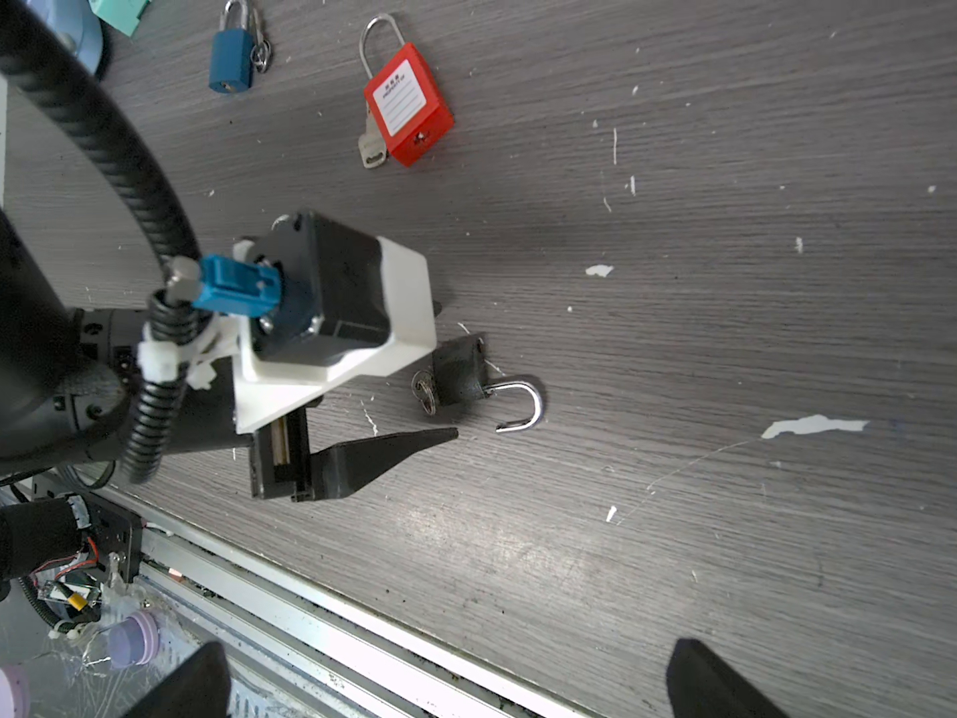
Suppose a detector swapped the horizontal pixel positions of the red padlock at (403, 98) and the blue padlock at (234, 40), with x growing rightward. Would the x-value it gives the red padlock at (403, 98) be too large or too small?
too small
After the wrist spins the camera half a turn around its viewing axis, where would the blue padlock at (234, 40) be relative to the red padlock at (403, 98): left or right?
right
